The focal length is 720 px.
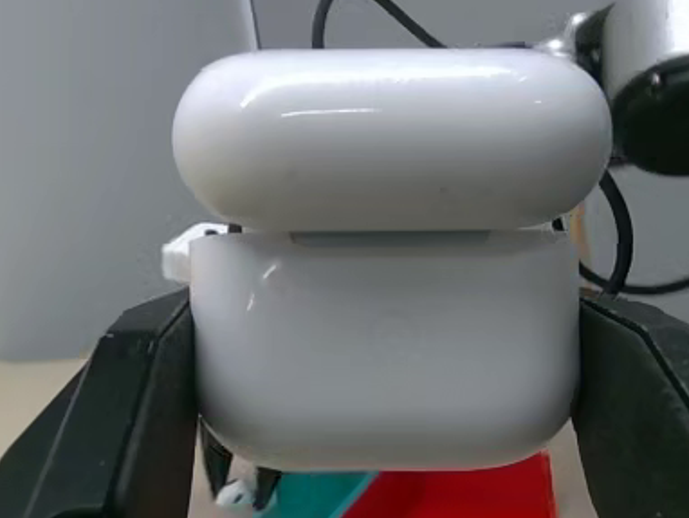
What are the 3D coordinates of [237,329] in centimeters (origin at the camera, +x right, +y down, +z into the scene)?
(-1.3, 0.9, 8.7)

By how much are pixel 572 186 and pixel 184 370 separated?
51 mm

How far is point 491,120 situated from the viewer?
77mm

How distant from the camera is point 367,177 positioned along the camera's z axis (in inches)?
3.08

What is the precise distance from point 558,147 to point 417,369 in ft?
0.100

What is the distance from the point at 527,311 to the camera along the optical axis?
87 mm

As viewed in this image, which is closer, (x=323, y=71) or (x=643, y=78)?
(x=323, y=71)

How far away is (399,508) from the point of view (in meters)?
0.332

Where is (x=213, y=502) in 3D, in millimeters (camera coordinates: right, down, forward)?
(-71, 134, 383)

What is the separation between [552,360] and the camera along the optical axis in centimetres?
8.7

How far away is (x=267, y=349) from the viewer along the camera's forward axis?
87 mm

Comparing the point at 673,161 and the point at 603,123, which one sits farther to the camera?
the point at 673,161

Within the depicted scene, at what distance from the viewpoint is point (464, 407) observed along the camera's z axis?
0.085 metres

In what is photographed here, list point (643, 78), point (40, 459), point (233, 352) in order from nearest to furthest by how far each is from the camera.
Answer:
point (40, 459) → point (233, 352) → point (643, 78)

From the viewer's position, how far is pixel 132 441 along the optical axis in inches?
2.55

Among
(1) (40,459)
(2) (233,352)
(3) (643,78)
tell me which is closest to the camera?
(1) (40,459)

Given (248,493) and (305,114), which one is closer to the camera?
(305,114)

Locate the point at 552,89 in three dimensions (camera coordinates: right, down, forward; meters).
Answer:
(0.023, -0.018, 0.078)

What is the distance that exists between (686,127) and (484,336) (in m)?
0.244

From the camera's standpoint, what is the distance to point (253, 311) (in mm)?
87

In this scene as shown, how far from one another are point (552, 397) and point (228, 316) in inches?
1.60

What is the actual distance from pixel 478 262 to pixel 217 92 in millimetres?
37

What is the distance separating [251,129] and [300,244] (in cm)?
1.8
